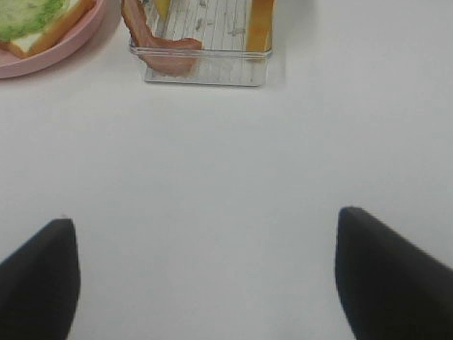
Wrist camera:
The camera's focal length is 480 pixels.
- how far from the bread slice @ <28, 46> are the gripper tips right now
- 16.5 in.
